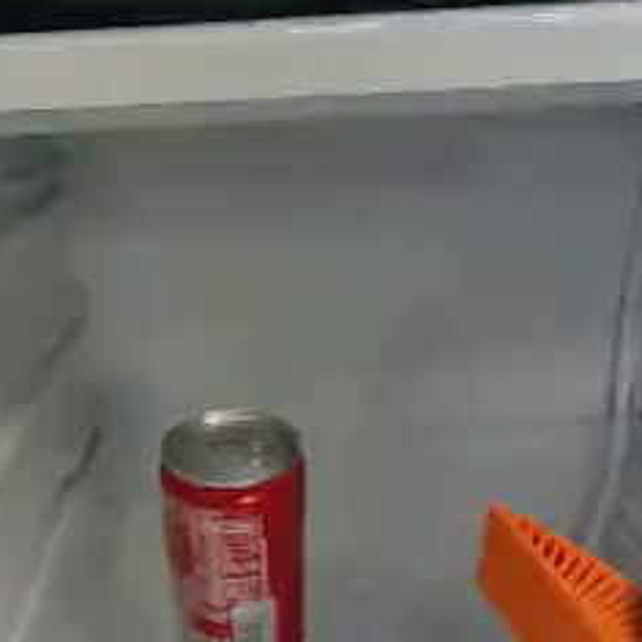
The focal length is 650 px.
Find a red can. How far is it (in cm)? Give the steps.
Position in the image: (233, 463)
Endpoints: (168, 546), (301, 546)
Size in pixels = 301 - 168 = 133 px
Actual size ≈ 5.2 cm
Depth = focal length × actual size / size in pixels = 650 × 5.2 / 133 = 25.4 cm
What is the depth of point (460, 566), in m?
0.520
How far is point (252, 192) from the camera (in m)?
0.417
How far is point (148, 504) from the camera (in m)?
0.494
